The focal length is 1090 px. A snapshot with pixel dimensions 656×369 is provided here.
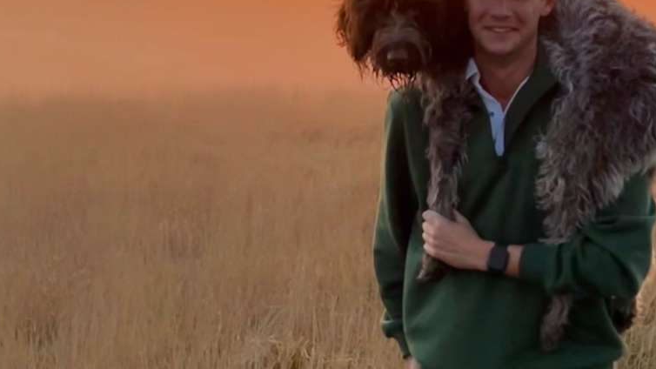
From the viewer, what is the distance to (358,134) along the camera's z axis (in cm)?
1326

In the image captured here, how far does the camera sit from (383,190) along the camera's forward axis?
2.81 m

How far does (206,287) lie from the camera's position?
6286mm

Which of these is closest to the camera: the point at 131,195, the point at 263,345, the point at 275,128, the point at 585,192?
the point at 585,192

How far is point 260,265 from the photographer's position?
6652 mm

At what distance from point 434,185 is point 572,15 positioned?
52 cm

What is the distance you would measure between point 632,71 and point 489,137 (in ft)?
1.18

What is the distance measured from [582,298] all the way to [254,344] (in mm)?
3067

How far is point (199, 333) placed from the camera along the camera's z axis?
5486 mm

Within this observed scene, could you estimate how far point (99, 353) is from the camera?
5.18m

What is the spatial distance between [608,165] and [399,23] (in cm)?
57

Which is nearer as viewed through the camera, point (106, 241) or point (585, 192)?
point (585, 192)

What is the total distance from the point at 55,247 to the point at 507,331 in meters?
5.32

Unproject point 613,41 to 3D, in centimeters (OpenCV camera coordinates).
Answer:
(66, -33, 247)

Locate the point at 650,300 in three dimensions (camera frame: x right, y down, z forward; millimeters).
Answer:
(1744, 630, 5859)

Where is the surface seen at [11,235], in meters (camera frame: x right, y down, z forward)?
(-2.23, 0.36, 7.92)

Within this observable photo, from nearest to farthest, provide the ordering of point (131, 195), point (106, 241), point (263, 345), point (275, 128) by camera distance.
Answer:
1. point (263, 345)
2. point (106, 241)
3. point (131, 195)
4. point (275, 128)

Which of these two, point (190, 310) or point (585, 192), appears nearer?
point (585, 192)

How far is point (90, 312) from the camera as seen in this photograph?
5.87 m

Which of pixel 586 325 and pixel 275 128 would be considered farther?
pixel 275 128

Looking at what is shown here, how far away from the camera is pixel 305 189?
29.4 feet

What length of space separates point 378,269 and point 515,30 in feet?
2.63

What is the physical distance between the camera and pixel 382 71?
2.48 metres
